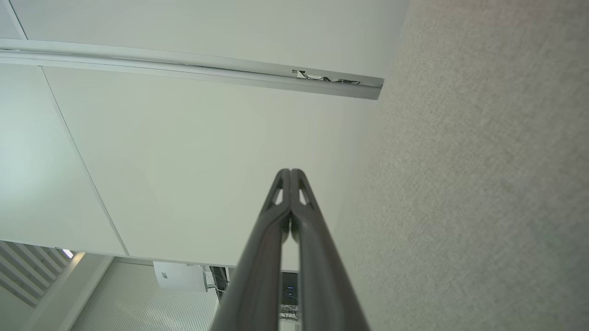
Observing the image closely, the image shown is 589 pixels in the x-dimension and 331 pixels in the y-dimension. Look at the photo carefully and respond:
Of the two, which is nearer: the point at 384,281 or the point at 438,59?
the point at 438,59

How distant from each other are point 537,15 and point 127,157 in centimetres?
102.0

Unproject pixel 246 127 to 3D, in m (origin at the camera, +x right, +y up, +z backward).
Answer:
(-0.151, 0.112, -0.725)

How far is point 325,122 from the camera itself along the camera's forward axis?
708 mm

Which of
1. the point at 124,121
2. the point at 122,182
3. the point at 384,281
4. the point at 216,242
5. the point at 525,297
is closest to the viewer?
the point at 525,297

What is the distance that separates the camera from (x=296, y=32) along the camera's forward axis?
56.2cm

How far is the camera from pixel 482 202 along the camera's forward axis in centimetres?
14.8

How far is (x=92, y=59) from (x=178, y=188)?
49.5cm

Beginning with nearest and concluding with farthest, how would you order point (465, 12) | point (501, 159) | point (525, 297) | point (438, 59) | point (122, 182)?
point (525, 297) → point (501, 159) → point (465, 12) → point (438, 59) → point (122, 182)

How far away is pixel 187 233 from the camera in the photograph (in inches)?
41.72

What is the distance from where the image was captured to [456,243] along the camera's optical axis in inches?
6.52

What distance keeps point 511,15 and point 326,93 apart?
53.0 centimetres

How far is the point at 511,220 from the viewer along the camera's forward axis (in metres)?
0.129

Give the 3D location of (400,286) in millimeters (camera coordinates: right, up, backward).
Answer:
(112, -130, -230)

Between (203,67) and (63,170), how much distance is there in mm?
706

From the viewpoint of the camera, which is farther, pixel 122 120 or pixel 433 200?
pixel 122 120

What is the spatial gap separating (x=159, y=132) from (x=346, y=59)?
0.634 m

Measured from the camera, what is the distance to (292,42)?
0.578 metres

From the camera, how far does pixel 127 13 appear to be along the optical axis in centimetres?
54.2

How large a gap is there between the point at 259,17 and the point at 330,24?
0.570 feet

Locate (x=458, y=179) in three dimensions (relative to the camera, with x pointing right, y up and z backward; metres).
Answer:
(0.128, -0.014, -0.171)

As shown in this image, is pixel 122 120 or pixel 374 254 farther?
pixel 122 120

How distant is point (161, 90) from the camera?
66.3cm
